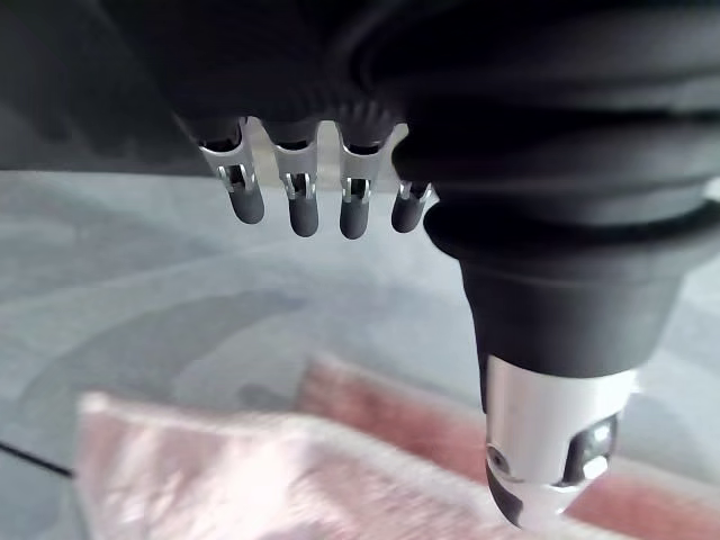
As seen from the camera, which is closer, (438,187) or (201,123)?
(438,187)

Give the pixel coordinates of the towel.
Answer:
(246, 471)

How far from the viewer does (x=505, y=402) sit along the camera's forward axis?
0.082m

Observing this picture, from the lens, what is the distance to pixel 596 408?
0.237 ft

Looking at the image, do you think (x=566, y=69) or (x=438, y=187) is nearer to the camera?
(x=566, y=69)

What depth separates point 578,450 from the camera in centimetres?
8.0

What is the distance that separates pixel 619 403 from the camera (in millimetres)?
74

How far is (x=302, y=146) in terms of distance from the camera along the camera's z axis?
124mm

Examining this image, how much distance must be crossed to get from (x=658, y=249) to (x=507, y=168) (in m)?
0.027

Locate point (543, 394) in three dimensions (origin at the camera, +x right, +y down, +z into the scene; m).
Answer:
(0.039, 0.025, 0.073)

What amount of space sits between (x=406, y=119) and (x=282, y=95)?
0.027 m

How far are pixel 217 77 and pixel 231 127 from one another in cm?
2.5

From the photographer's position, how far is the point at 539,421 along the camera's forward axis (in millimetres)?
78

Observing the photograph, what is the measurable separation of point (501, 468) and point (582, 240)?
73 mm

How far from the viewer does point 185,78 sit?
0.071 meters

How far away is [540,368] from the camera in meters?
0.069

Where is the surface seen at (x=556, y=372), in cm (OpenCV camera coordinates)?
(3.9, 1.9, 6.8)

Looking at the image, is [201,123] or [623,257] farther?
[201,123]
